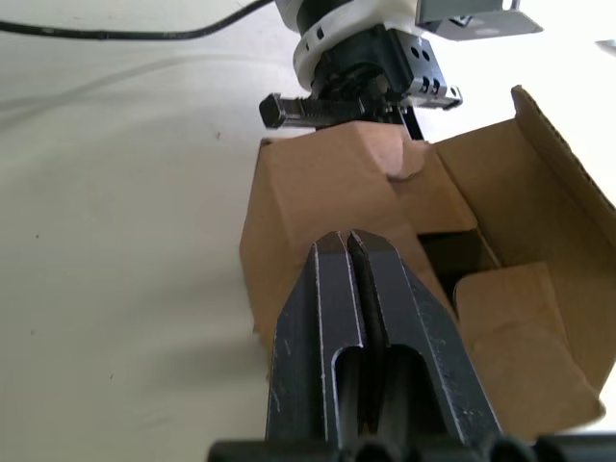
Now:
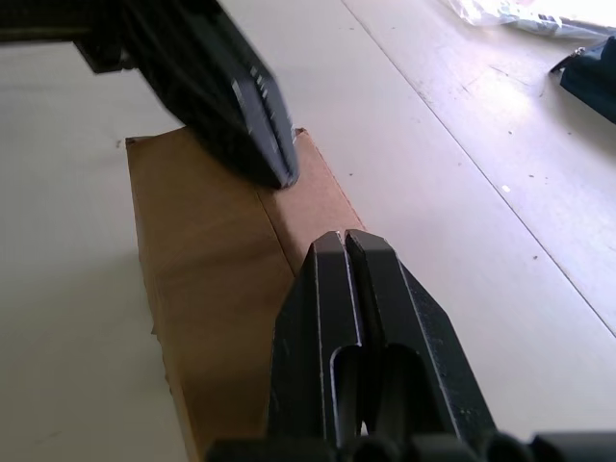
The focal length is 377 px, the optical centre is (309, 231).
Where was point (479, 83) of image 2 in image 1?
[572, 102]
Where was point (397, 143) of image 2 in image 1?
hidden
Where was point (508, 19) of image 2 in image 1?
[606, 35]
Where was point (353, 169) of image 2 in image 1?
hidden
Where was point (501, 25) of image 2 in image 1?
[597, 41]
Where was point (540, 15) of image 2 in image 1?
out of view
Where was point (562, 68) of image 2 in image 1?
out of view
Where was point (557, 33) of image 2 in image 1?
out of view
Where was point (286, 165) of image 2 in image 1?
moved
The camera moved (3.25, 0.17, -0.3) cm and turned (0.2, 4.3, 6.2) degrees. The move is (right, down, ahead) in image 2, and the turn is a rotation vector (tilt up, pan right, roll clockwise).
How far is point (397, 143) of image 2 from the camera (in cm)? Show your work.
Same point in image 1: hidden, so can't triangulate
Depth by eye ≈ 25.6 cm
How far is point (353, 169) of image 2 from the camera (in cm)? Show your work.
Same point in image 1: hidden, so can't triangulate
Depth by eye ≈ 23.5 cm
